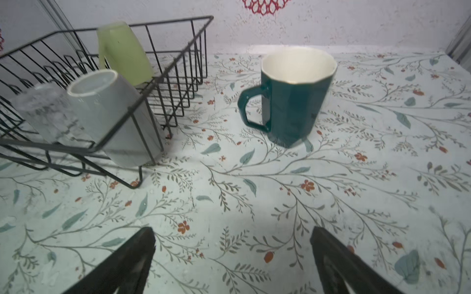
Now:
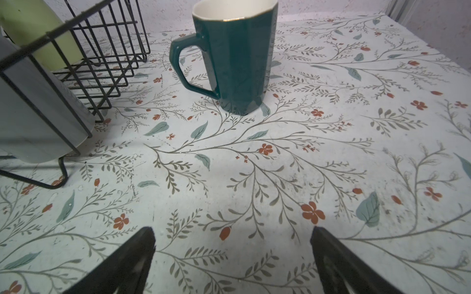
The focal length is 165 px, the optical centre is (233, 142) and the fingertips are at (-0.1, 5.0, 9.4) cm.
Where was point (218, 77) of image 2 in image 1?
[272, 118]
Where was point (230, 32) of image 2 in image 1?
[292, 90]
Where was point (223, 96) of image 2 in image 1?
[273, 131]
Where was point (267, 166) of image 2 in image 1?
[308, 202]
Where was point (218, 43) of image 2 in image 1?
[279, 96]
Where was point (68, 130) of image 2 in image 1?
[152, 147]
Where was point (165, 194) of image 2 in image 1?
[218, 210]
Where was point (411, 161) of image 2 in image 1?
[460, 226]
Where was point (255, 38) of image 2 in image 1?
[313, 96]
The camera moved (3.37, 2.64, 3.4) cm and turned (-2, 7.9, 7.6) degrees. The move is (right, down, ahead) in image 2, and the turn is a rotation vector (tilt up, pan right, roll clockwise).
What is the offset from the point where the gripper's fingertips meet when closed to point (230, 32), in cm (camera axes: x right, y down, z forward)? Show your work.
Match in image 1: (292, 90)
Lens distortion: small
Without the rotation = (292, 90) rotated by (2, -7.9, -7.6) degrees = (261, 80)
Disparity in y = 80 - 32 = 48 px
Pixels from centre = 80 - 142 = -62 px
Depth = (focal length * move down - pixels from centre * move ahead) / disparity = (165 * 2.64 - (-62) * 3.4) / 48 = (435.6 - (-210.8)) / 48 = 646.4 / 48 = 13.5 cm
Right of the camera ~ -0.3 cm
Down from the camera ~ -8.5 cm
Offset = (right, down, depth) - fingertips = (-0.3, -8.5, 13.5) - (-0.1, 5.0, 9.4) = (-0.2, -13.5, 4.1) cm
Between the fingers? no
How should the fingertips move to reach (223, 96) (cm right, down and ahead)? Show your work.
Match in image 1: (273, 131)
Lens distortion: small, but non-square pixels can throw off triangulation
Depth ~ 20.4 cm
Right of the camera ~ -1.3 cm
Down from the camera ~ -5.3 cm
Offset = (right, down, depth) - fingertips = (-1.3, -5.3, 20.4) - (-0.1, 5.0, 9.4) = (-1.2, -10.3, 11.0) cm
Between the fingers? no
